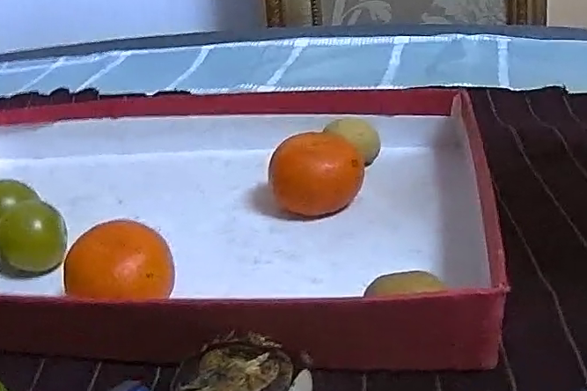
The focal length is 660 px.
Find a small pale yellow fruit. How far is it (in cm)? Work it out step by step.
Pixel: (396, 284)
Endpoints: (367, 286), (441, 280)
Size in the image = √((441 − 367)² + (286 − 280)²) = 74 px
Actual size ≈ 2.5 cm
Distance = focal length × actual size ÷ size in the image = 660 × 2.5 ÷ 74 = 22.3 cm
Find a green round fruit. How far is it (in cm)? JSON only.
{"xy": [30, 236], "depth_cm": 26.3}
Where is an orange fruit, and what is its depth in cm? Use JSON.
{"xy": [122, 260], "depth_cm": 22.5}
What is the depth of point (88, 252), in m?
0.227
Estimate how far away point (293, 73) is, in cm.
52.3
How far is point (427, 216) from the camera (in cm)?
30.2
